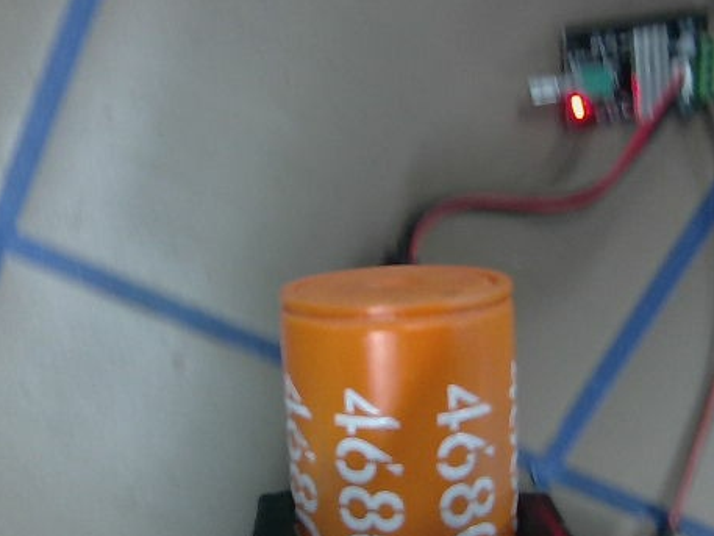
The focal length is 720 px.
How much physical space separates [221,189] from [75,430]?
0.126 metres

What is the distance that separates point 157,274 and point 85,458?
93mm

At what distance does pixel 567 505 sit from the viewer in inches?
12.63

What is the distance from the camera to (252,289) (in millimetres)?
294

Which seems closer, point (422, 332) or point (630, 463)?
point (422, 332)

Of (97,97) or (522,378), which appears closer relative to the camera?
(97,97)

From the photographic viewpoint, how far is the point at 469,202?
0.928 feet

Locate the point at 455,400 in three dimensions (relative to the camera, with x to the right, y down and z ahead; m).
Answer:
(0.017, 0.023, 0.128)

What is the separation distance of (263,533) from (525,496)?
0.054 m

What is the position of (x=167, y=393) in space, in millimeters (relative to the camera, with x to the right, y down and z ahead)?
(-80, 53, 306)

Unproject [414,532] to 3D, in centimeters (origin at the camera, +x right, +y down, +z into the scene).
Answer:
(1.0, 4.7, 13.0)

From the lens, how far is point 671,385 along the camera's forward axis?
30.5 centimetres

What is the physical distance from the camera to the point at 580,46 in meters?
0.264

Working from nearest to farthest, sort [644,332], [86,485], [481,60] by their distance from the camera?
[481,60] → [644,332] → [86,485]

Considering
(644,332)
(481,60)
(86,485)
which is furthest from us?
(86,485)

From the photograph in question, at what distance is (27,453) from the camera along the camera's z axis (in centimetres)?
31.6

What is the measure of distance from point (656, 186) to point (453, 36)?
3.84 inches

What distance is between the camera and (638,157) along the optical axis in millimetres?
278

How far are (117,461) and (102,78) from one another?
0.162 meters

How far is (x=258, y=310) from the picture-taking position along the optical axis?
0.296m

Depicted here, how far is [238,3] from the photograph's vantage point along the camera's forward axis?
26.3cm

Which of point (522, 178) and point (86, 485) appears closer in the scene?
point (522, 178)

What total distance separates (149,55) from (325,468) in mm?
191
